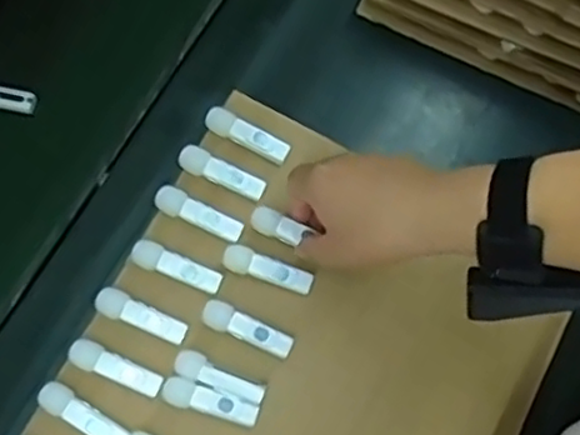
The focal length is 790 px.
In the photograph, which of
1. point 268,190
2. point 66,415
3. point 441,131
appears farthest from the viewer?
point 441,131

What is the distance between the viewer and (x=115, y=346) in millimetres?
534

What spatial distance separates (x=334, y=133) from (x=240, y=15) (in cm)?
13.4

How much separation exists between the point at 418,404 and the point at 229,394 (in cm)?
13.1

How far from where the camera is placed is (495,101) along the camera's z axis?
669mm

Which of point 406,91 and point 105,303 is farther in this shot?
point 406,91

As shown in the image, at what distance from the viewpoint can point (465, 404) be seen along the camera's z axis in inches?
21.18

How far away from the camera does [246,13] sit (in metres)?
0.678

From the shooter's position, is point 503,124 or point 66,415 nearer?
point 66,415

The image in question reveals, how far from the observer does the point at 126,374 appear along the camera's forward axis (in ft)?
1.732

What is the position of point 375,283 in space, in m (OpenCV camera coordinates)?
(0.059, 0.045, 0.541)

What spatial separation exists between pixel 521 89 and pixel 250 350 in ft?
1.067

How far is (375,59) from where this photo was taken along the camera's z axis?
67.5 centimetres

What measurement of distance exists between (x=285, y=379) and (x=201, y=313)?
7.4cm

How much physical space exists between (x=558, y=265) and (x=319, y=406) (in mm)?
199

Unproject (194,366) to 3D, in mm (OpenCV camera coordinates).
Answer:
(-64, 101, 532)

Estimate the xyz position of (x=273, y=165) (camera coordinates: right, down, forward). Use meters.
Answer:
(-0.012, -0.038, 0.581)

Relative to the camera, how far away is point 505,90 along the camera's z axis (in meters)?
0.671

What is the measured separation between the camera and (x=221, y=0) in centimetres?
69.2

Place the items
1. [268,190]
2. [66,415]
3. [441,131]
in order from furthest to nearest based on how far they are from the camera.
[441,131]
[268,190]
[66,415]

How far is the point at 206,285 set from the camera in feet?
1.811

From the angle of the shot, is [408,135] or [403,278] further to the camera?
[408,135]

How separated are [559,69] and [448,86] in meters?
0.089
